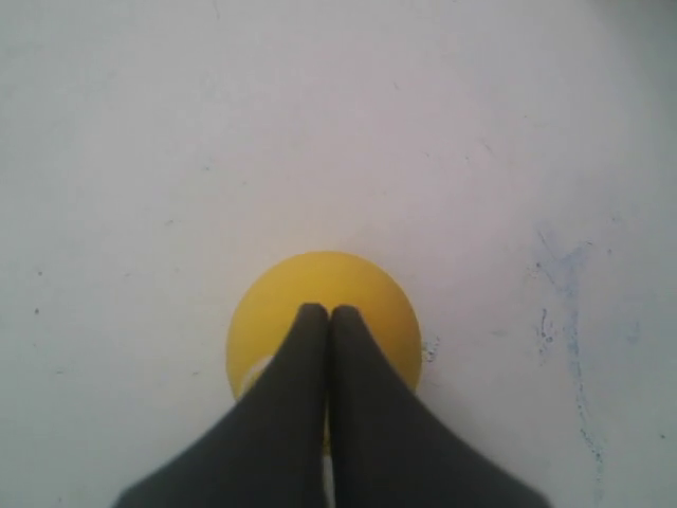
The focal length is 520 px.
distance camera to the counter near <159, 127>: 20 cm
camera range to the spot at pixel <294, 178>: 21 cm
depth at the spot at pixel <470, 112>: 22 cm
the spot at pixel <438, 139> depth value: 22 cm
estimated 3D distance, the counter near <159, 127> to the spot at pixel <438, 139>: 11 cm
